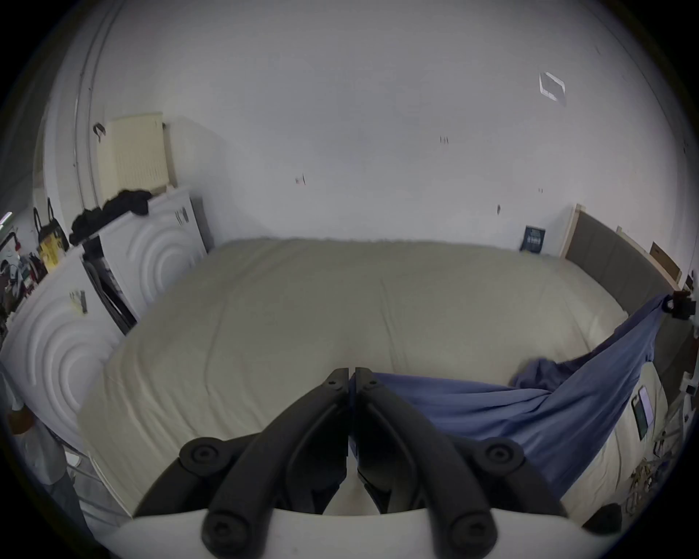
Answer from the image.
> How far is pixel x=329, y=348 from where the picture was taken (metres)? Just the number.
0.44
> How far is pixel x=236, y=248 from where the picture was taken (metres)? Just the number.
0.86
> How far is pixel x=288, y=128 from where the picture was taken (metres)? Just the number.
0.73
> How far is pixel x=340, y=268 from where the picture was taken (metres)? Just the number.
0.71
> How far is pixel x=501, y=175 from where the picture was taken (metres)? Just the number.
0.73
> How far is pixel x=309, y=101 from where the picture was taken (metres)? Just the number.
0.65
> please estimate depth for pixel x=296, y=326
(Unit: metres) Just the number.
0.49
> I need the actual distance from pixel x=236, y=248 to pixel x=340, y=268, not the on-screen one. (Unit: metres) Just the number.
0.53
